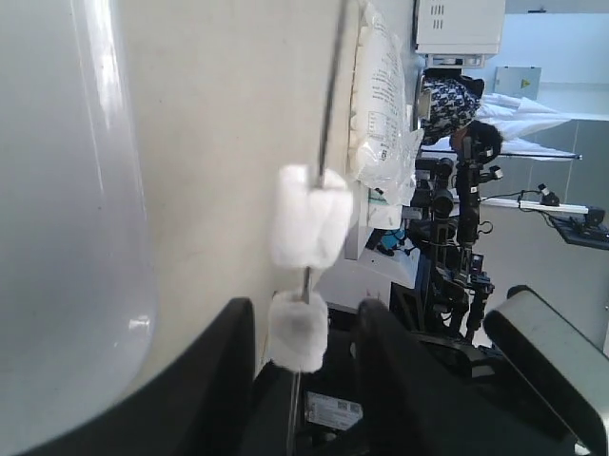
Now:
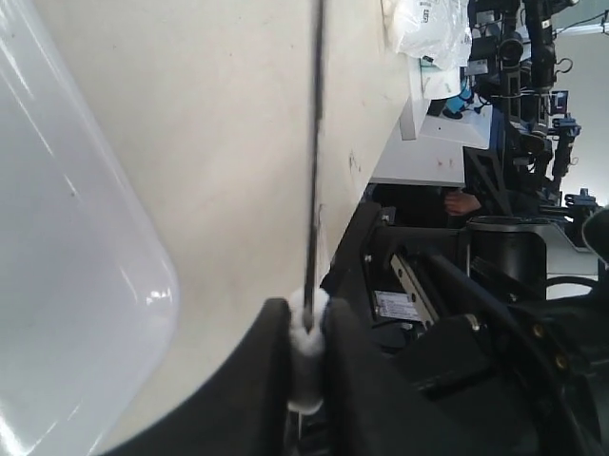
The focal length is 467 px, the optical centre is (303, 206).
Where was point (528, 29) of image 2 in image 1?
[457, 192]
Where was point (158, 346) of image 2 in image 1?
[124, 377]
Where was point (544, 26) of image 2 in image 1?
[472, 191]
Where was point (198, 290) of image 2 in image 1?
[164, 336]
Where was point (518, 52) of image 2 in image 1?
[448, 208]
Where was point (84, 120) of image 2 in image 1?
[129, 150]
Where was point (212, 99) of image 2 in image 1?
[216, 168]
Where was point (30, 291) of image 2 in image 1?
[45, 282]
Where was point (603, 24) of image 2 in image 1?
[519, 201]
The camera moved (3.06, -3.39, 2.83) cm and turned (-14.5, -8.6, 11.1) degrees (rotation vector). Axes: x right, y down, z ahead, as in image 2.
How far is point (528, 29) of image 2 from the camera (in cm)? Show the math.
In image 1: (457, 192)
Lens distortion: small
Without the rotation = (457, 192) rotated by (14.5, 8.6, -11.1) degrees = (531, 25)
Disparity in y = 25 - 29 = -4 px, too small to triangulate
Depth by eye: about 124.6 cm
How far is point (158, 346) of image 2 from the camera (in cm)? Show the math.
In image 1: (124, 377)
Lens distortion: small
Without the rotation = (124, 377) rotated by (14.5, 8.6, -11.1) degrees = (230, 270)
Disparity in y = 270 - 346 = -76 px
Pixels from centre = 270 - 206 = 64 px
Depth = (focal length * move down - pixels from centre * move ahead) / disparity = (467 * (-3.39) - 64 * 2.83) / (-76) = (-1583.13 - 181.12) / (-76) = -1764.25 / (-76) = 23.2 cm
